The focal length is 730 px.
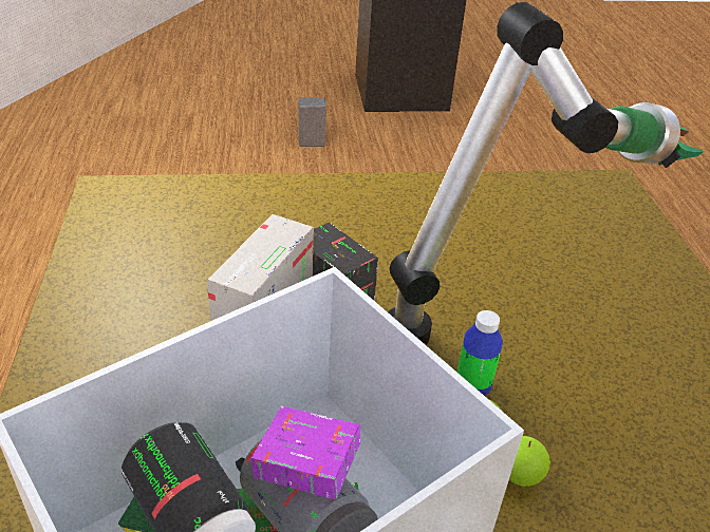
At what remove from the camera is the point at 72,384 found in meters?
0.709

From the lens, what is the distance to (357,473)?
905mm

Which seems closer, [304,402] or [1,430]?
[1,430]

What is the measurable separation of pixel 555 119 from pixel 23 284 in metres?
2.167

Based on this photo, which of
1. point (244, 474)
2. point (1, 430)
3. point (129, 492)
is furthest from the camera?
point (129, 492)

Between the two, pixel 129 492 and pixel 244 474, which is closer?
pixel 244 474

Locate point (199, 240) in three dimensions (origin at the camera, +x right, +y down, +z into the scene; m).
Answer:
(-0.271, -0.045, 1.265)

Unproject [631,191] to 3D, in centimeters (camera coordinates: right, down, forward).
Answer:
(55.0, -14.8, 146.7)

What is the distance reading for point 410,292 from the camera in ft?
3.309

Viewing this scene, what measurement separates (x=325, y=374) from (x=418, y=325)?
0.176 m

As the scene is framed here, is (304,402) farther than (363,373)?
Yes

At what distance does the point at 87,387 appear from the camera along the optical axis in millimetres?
717

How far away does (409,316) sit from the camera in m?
1.053

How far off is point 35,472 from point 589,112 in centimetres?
71.6

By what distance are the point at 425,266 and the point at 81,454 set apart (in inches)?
19.36

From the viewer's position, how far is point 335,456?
0.708 metres

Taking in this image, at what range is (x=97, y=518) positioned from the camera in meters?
0.833

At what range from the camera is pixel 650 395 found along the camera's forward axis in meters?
1.040

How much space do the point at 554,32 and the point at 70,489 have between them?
73.0 cm

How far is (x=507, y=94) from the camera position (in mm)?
869

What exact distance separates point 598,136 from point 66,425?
2.186ft

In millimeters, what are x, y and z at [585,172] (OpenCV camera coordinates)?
(475, -193, 1516)

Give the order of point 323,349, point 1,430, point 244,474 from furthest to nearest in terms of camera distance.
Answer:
point 323,349, point 244,474, point 1,430
